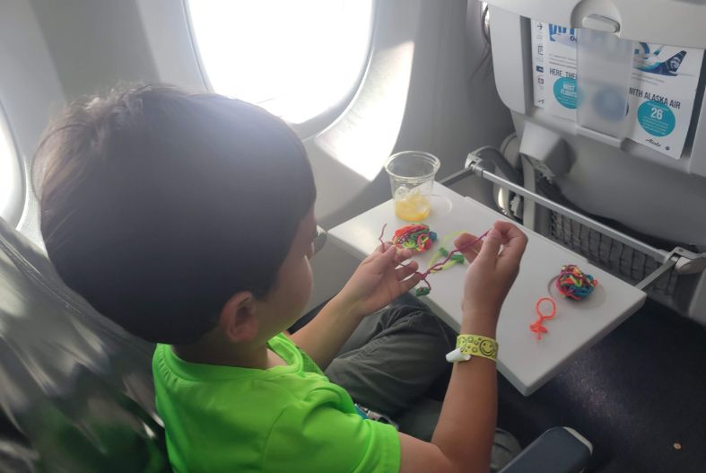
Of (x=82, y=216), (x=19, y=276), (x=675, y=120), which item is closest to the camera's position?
(x=82, y=216)

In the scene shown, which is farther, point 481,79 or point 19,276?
point 481,79

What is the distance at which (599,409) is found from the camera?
4.36ft

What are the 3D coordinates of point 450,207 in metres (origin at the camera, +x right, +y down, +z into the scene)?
(0.19, -0.06, 1.10)

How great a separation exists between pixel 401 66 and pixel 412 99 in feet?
0.33

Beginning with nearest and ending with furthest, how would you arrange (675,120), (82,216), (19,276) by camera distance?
(82,216), (19,276), (675,120)

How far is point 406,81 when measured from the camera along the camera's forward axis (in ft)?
4.67

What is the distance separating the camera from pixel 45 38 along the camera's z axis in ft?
2.94

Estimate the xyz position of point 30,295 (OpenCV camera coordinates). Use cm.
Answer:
(-33, 6, 57)

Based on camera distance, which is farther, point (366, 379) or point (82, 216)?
point (366, 379)

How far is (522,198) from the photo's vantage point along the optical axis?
1537 millimetres

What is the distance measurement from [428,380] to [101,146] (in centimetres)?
76

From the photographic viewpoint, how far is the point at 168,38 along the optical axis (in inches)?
40.4

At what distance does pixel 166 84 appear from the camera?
509mm

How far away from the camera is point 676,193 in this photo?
107 centimetres

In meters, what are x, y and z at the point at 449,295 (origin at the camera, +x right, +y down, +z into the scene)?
(0.16, 0.09, 0.89)

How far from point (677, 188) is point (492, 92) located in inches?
27.0

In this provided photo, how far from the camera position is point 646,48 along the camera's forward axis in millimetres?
857

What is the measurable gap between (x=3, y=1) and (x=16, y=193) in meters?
0.34

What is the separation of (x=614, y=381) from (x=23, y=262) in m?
1.33

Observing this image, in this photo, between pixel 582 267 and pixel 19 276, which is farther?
pixel 582 267

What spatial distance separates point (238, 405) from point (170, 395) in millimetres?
92

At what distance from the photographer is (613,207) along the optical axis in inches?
48.3
